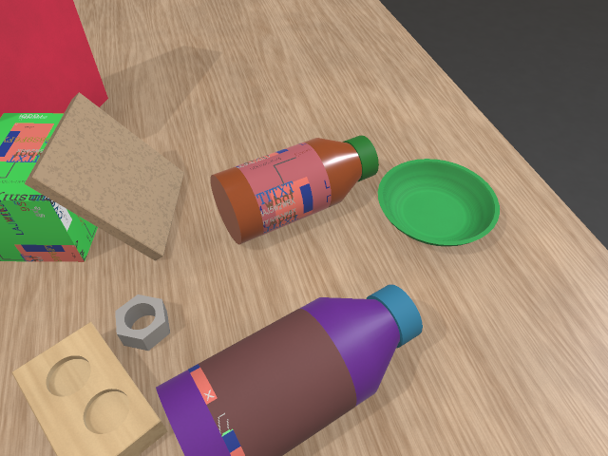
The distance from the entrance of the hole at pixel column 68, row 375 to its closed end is 4mm.
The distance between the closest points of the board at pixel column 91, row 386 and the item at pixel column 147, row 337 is 7mm.
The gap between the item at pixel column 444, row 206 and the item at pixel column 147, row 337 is 146mm.
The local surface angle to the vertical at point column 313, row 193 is 22°.
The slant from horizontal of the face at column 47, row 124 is 0°.
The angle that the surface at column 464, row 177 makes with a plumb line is 34°.
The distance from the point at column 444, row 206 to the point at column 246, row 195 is 140mm.
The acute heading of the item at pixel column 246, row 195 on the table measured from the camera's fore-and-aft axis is 60°.
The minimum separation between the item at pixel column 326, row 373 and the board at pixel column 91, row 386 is 5mm.
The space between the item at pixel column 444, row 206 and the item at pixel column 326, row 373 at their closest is 50mm.
